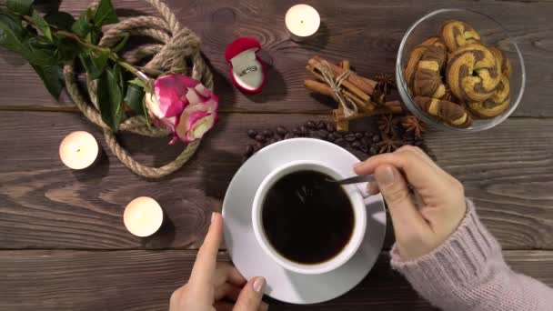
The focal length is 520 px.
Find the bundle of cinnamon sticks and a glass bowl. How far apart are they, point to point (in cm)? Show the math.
Bundle of cinnamon sticks: pixel (348, 91), depth ≈ 50.6 cm
Glass bowl: pixel (487, 39), depth ≈ 52.8 cm
Difference across the image ≈ 15.4 cm
Depth difference = 52.8 − 50.6 = 2.2 cm
Total distance = √(difference across the image² + depth difference²) = √(15.4² + 2.2²) = 15.6 cm
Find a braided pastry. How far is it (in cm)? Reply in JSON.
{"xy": [445, 111], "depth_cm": 47.9}
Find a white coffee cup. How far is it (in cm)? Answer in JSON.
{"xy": [354, 204], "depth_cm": 46.2}
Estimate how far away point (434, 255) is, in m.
0.425
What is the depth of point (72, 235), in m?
0.523
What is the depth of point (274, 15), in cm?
54.1
